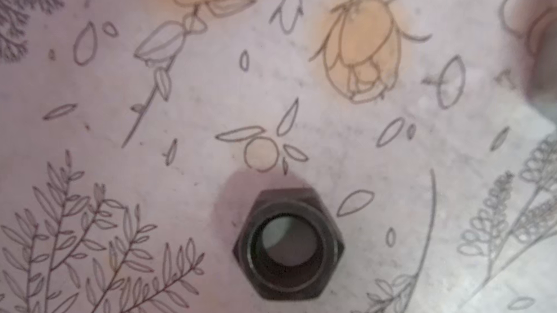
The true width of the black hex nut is 2.0 cm.
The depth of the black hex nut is 7.9 cm.
